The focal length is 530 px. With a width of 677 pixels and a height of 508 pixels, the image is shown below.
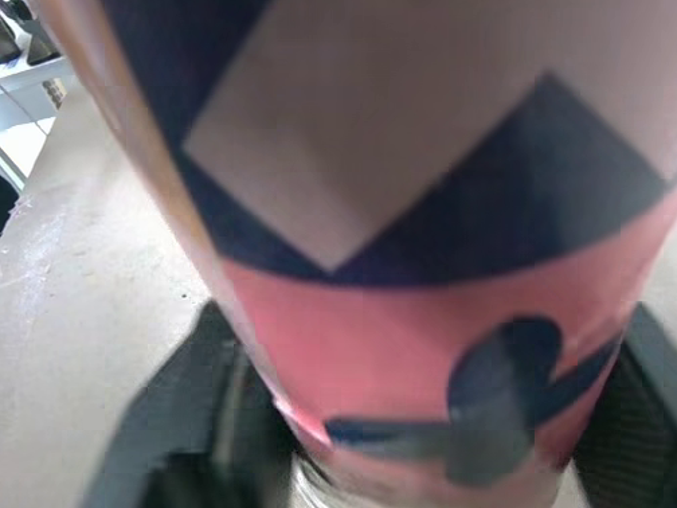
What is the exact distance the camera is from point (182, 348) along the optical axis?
0.07m

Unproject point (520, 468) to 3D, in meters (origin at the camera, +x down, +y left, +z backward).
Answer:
(0.025, -0.022, -0.062)

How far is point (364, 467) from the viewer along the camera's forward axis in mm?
61

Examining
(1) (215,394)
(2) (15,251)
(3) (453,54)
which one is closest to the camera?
(3) (453,54)

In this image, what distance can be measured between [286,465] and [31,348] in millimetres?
104

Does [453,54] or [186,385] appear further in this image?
[186,385]

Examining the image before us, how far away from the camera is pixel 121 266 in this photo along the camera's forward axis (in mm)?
159

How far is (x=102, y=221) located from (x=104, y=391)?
70 mm

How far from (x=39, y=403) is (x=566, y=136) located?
0.14m

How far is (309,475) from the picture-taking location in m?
0.07

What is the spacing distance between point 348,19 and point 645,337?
0.06m

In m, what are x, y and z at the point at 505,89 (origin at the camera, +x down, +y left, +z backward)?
(-0.012, -0.012, -0.037)

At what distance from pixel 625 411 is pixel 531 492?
0.02m

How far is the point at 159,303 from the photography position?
5.68 inches

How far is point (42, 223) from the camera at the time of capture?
0.18 meters

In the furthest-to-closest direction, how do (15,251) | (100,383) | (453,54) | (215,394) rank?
(15,251), (100,383), (215,394), (453,54)

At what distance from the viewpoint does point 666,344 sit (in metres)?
0.07

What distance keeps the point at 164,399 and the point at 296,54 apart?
4.5 centimetres

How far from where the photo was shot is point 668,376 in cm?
6.1

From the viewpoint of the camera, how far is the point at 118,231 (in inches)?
6.73

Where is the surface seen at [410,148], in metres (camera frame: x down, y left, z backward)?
(-0.008, -0.006, -0.041)

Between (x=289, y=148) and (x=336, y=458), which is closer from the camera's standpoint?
(x=289, y=148)

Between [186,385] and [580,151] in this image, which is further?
[186,385]
